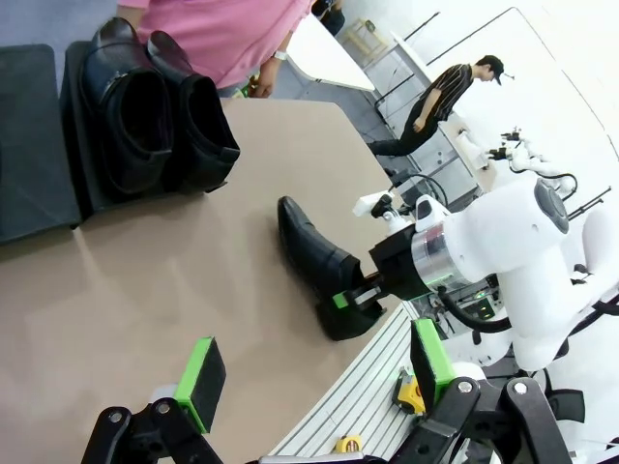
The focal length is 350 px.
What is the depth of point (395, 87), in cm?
428.1
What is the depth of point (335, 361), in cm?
58.1
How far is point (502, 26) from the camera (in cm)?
314.0
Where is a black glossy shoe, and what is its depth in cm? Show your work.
Position in the image: (327, 268)
Edges: (292, 199), (361, 334)
Size in the image = √((361 - 292)² + (334 - 199)²) = 152 px
Physical size ≈ 25.9 cm
Depth = focal length · physical size / size in the image = 350 · 25.9 / 152 = 59.6 cm
